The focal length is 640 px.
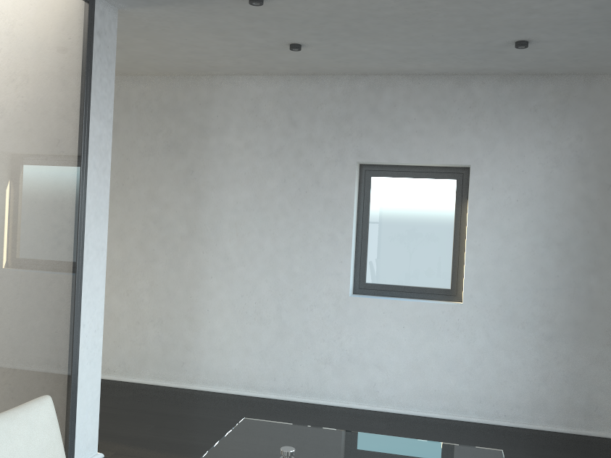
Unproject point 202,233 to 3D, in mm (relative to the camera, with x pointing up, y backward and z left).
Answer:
(-41, -5527, 887)

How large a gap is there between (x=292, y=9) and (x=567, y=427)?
365 cm

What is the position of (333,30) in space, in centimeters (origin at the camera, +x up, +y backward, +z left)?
(125, -404, -18)

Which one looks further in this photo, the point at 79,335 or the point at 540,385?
the point at 540,385

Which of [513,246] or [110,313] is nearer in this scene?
[513,246]

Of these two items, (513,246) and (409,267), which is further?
(409,267)

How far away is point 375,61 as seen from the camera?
476cm

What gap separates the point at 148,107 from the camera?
5.63 metres

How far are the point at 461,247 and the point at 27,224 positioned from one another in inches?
133

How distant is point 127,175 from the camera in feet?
18.6

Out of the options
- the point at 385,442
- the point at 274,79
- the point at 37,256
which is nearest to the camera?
the point at 385,442

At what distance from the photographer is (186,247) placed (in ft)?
18.2

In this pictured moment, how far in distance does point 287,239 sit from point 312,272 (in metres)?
0.34

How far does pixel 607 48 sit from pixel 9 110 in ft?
11.7

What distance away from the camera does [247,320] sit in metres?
5.43

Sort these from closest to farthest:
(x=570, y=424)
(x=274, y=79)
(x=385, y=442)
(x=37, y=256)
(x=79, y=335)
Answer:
(x=385, y=442), (x=37, y=256), (x=79, y=335), (x=570, y=424), (x=274, y=79)

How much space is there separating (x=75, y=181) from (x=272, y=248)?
2175 millimetres

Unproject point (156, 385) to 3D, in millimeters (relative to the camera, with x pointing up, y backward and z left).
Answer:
(-1362, -5587, 1296)

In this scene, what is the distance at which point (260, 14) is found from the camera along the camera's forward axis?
3.80 meters

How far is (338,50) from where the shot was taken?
4508mm

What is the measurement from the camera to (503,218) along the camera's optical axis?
16.4 feet

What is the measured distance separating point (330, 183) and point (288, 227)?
504 millimetres

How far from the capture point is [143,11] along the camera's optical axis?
385cm
